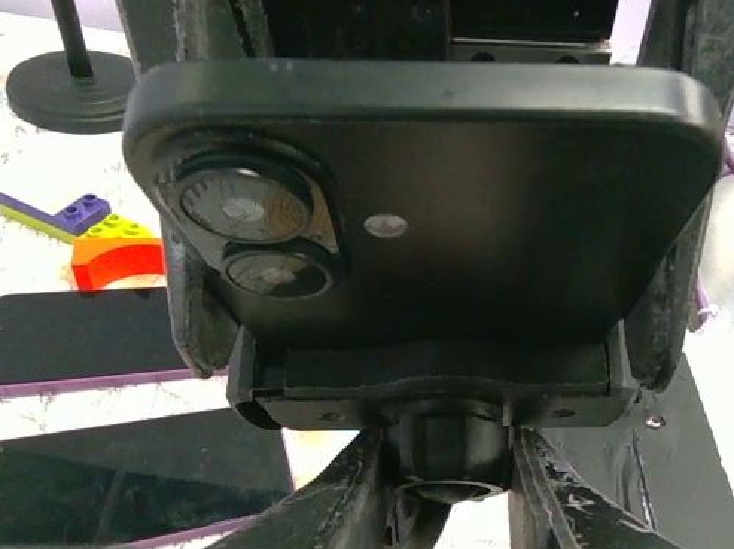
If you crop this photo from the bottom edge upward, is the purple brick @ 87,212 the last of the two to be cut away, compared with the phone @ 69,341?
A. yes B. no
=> A
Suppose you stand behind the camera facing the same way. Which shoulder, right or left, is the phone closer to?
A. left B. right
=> A
